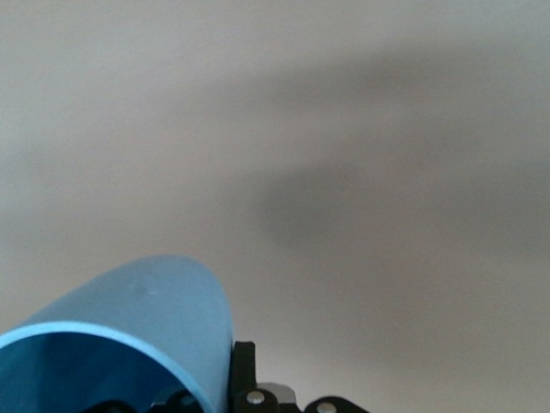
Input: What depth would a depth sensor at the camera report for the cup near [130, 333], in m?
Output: 0.11 m.
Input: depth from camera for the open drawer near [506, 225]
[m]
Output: Not in view.
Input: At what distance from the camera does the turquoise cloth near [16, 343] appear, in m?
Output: Turquoise cloth not found.
